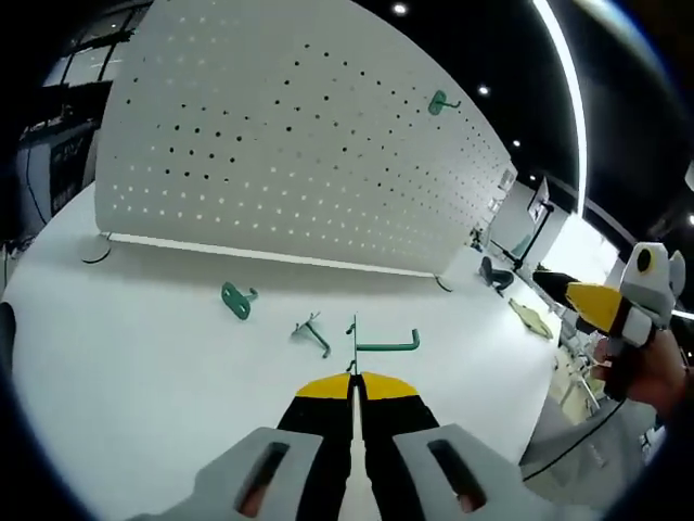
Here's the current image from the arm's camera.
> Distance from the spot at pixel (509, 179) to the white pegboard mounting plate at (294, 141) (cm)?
517.2 cm
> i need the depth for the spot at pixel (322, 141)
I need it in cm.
24.9 cm
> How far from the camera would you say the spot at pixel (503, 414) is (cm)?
23.3 cm
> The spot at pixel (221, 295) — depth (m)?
0.216 m
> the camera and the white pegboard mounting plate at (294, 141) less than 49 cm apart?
yes
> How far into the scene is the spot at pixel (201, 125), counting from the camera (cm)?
17.1 cm
